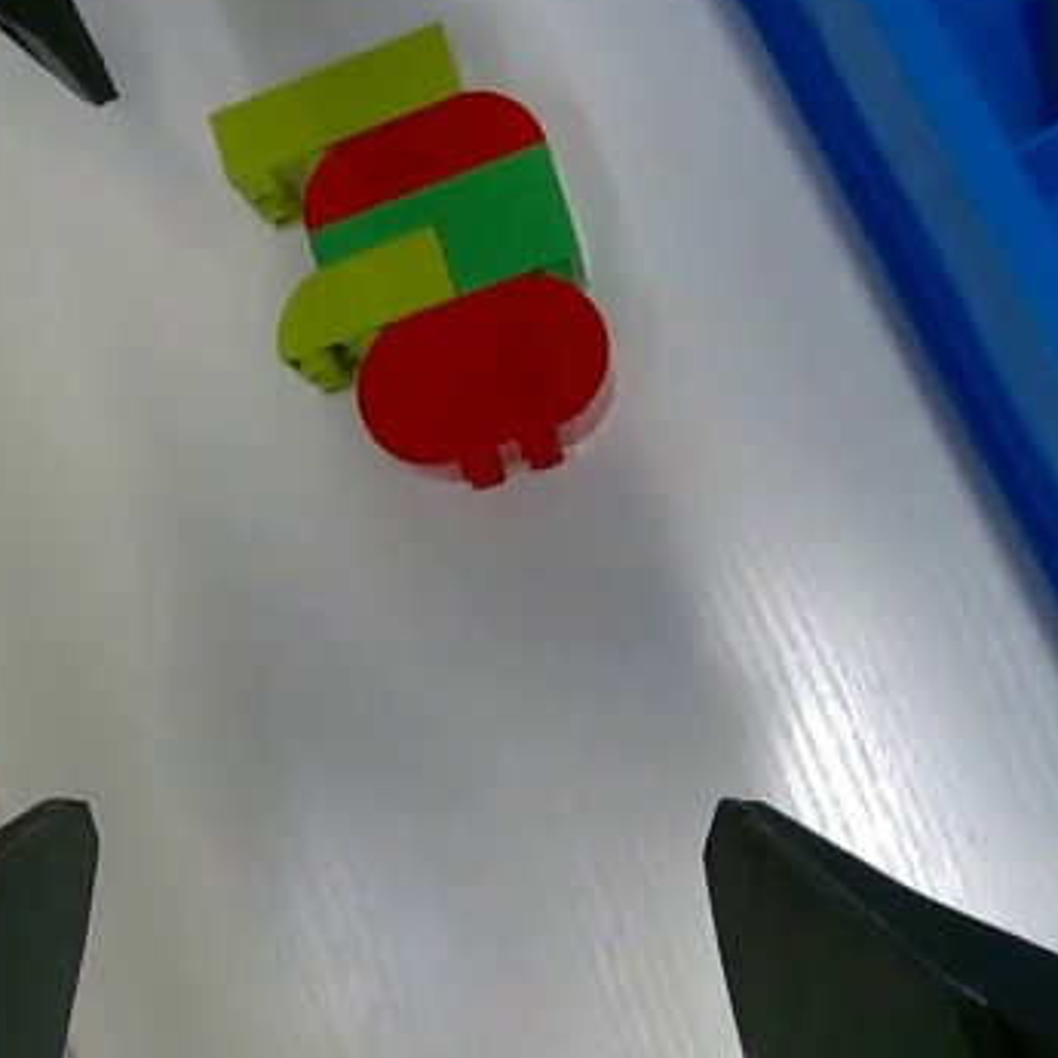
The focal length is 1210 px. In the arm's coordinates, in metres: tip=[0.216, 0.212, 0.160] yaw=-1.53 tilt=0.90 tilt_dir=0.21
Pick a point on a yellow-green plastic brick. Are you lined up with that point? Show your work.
Yellow-green plastic brick: at (348, 302)
Going straight down, the gripper lands at: (540, 755)
Gap right in the image: about -0.044 m
Gap up in the image: about 0.114 m
Image right, in the arm's axes = (cos(yaw), sin(yaw)) = (cos(-1.53), sin(-1.53)) = (0.041, -0.999)
Image up, in the arm's axes = (-sin(yaw), cos(yaw)) = (0.999, 0.041)
Move = gap right * image right + gap up * image up = -0.044 * (0.041, -0.999) + 0.114 * (0.999, 0.041) = (0.112, 0.049) m
Goal = tip + move = (0.216, 0.212) + (0.112, 0.049) = (0.328, 0.261) m
Length of the move = sqrt(0.112^2 + 0.049^2) = 0.122 m
Lined up (within 0.02 m)? 0.122 >= 0.02, so no
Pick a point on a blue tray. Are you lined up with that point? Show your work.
Blue tray: at (884, 41)
Going straight down, the gripper lands at: (540, 755)
Gap right in the image: about 0.074 m
Gap up in the image: about 0.138 m
Image right, in the arm's axes = (cos(yaw), sin(yaw)) = (cos(-1.53), sin(-1.53)) = (0.041, -0.999)
Image up, in the arm's axes = (-sin(yaw), cos(yaw)) = (0.999, 0.041)
Move = gap right * image right + gap up * image up = 0.074 * (0.041, -0.999) + 0.138 * (0.999, 0.041) = (0.141, -0.068) m
Goal = tip + move = (0.216, 0.212) + (0.141, -0.068) = (0.357, 0.144) m
Length of the move = sqrt(0.141^2 + (-0.068)^2) = 0.157 m
Lined up (within 0.02 m)? 0.157 >= 0.02, so no
